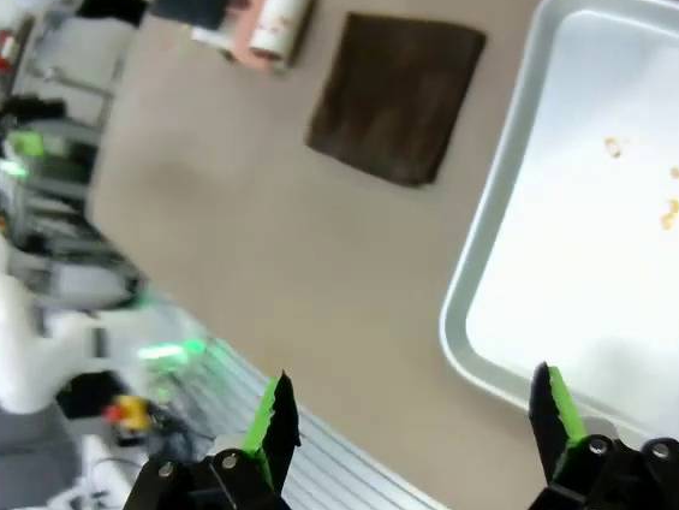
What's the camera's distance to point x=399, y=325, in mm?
403mm.
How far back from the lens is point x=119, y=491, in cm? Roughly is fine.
79cm.
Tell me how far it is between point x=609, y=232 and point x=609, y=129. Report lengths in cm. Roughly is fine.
8cm.
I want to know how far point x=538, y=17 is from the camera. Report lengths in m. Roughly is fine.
0.31m.
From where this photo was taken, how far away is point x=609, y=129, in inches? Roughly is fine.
12in.
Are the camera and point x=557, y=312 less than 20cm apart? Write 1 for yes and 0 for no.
0
